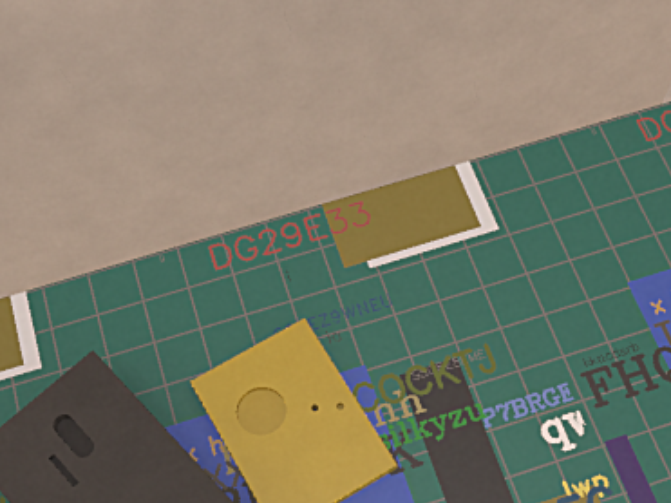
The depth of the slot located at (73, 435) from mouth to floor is 1 cm.
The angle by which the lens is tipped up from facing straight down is 27°.
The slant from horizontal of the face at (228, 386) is 0°.
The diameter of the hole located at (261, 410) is 3 cm.
